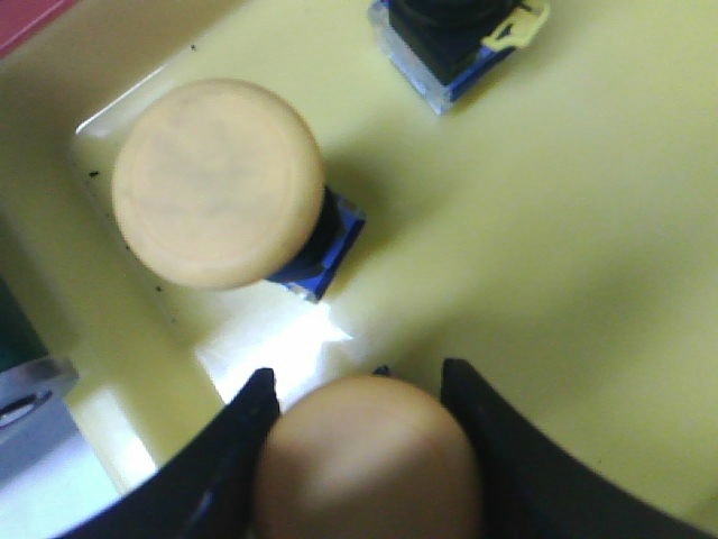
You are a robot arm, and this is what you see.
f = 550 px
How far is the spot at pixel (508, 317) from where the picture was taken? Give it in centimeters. About 16.4 cm.
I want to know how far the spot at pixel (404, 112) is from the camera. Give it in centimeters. About 17.3 cm.
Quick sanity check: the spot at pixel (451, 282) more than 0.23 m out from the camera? No.
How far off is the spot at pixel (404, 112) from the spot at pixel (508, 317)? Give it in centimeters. About 7.0 cm.
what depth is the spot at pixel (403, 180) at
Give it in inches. About 6.7 in.
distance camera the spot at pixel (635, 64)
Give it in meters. About 0.168 m.
